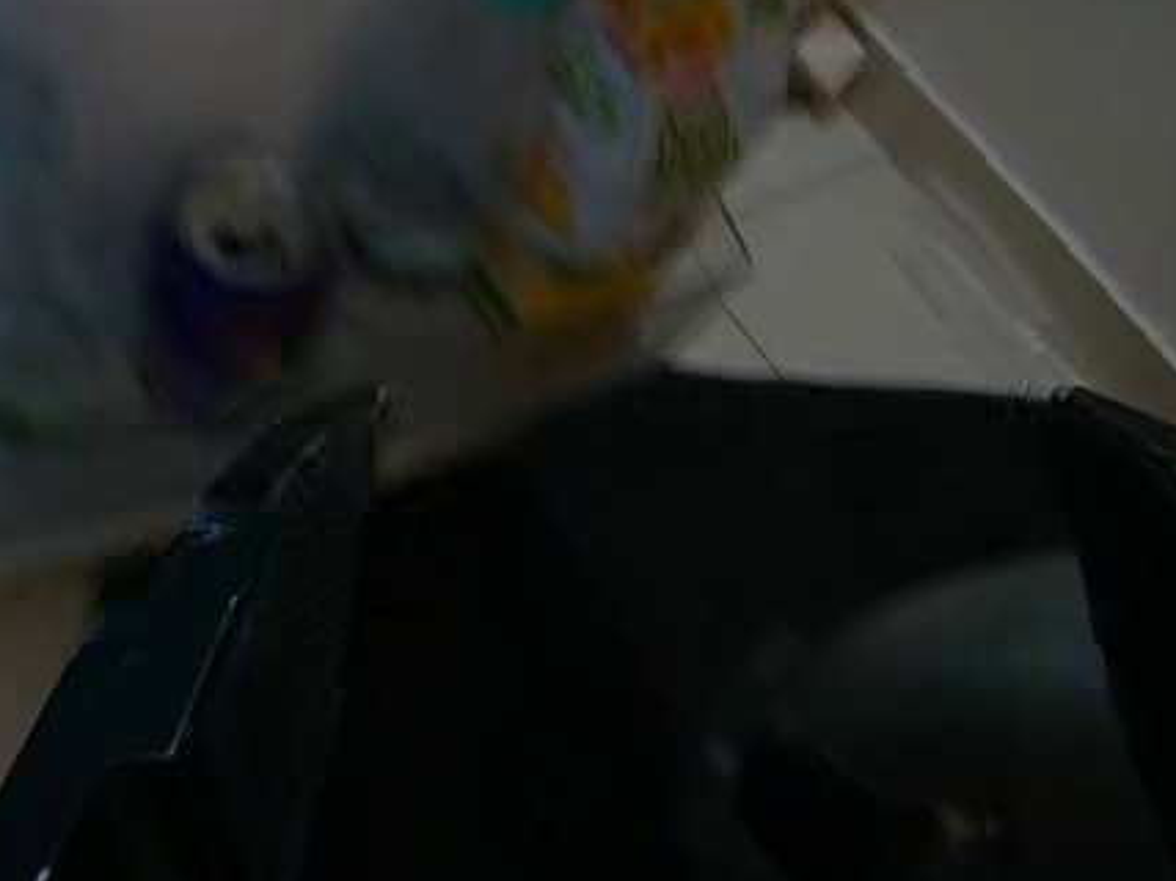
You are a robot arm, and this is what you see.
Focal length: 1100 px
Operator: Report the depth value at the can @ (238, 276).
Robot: Roughly 0.372 metres.
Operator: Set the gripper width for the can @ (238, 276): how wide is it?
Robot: My estimate is 0.064 metres.
